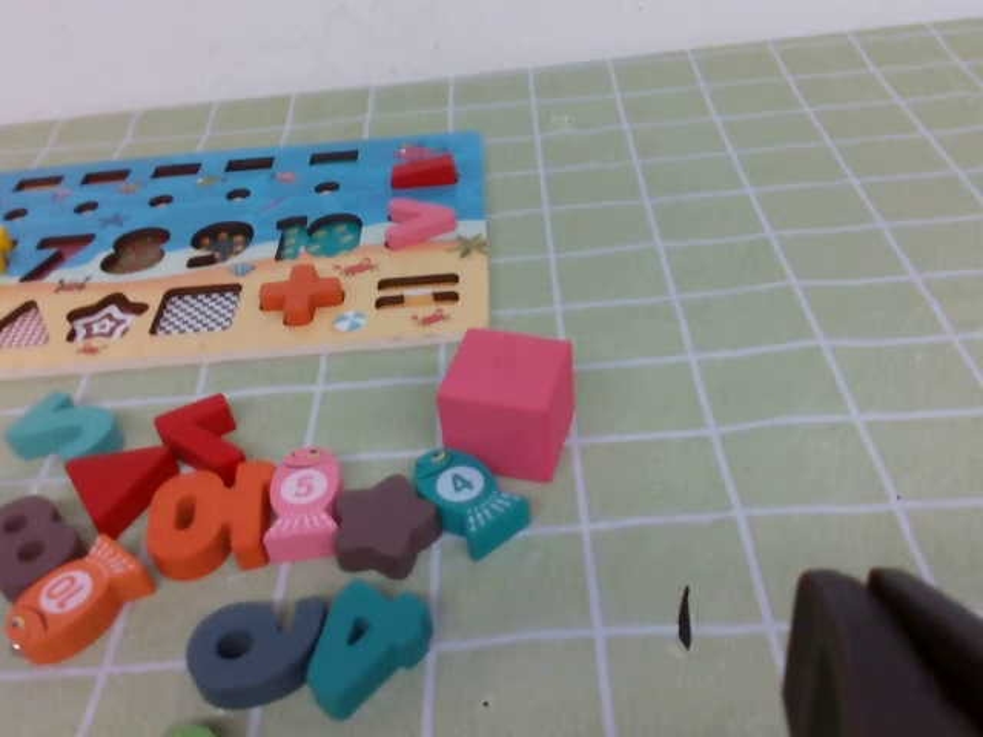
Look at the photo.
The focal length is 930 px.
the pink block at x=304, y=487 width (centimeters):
2.1
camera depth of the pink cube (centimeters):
30.8
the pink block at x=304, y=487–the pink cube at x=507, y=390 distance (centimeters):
7.6
